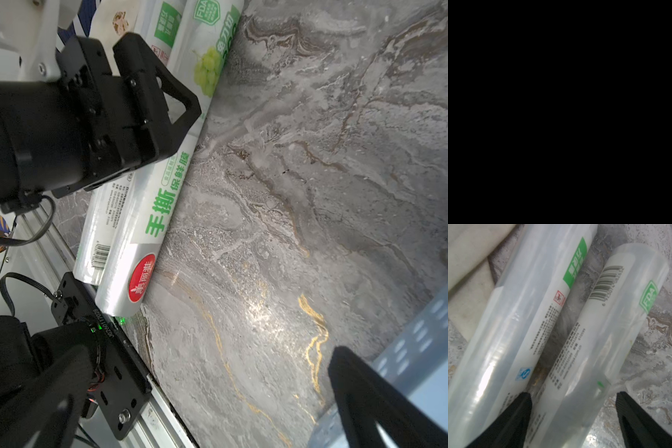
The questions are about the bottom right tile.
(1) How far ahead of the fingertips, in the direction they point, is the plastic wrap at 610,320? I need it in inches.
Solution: Around 0.5 in forward.
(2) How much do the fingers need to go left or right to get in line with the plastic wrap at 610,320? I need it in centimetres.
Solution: It comes to 2.4 cm to the right.
